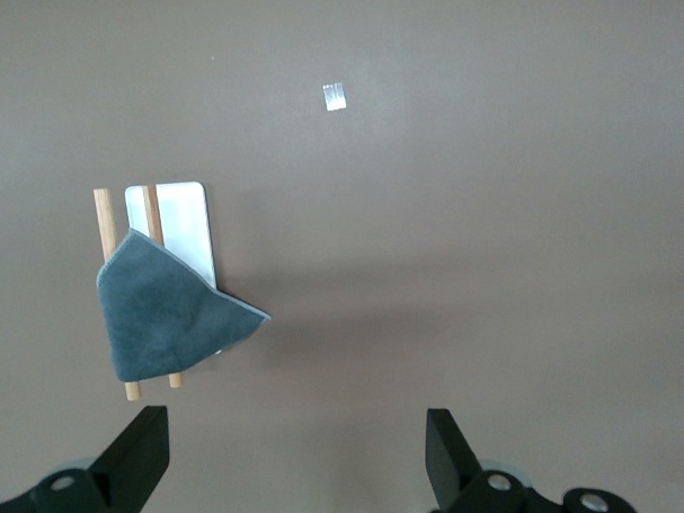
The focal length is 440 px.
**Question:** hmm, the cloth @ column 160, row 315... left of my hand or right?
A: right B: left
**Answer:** B

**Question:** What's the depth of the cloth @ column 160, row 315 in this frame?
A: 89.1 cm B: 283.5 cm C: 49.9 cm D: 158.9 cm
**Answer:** C

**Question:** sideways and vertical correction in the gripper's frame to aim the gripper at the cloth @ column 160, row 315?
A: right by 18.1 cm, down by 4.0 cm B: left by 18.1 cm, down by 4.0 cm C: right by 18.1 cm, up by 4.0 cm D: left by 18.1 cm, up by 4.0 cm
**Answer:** B

